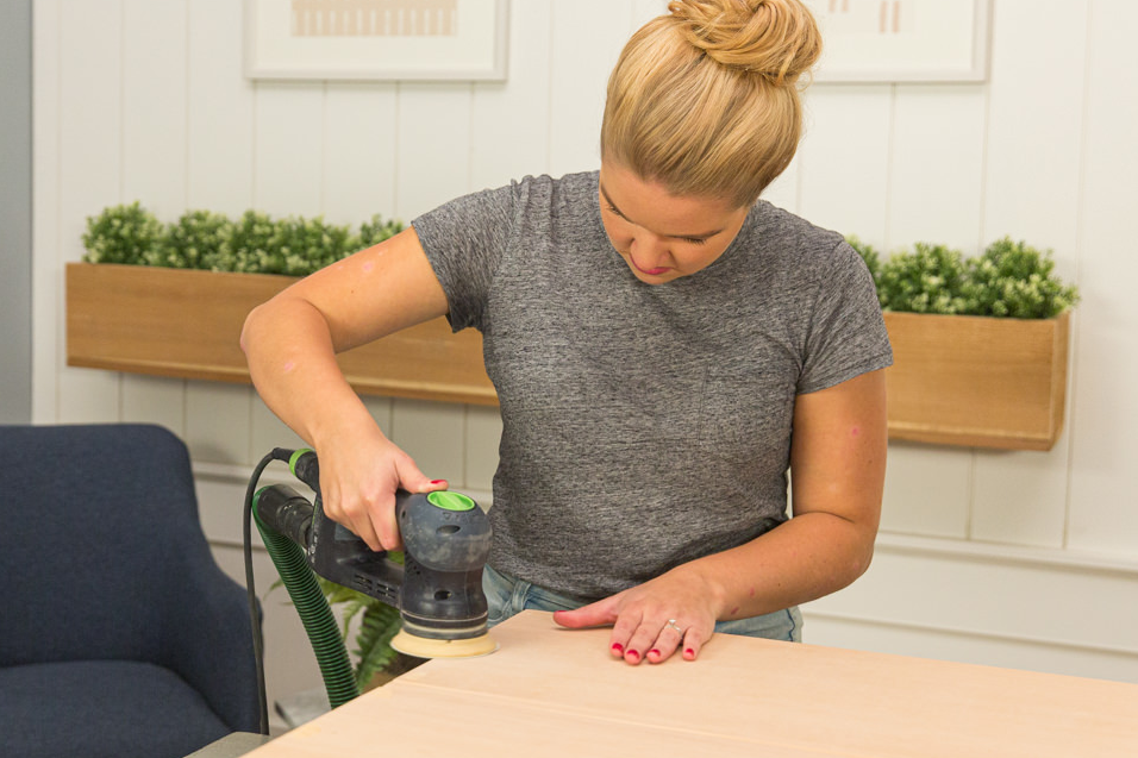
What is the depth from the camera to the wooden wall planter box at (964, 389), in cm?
199.9
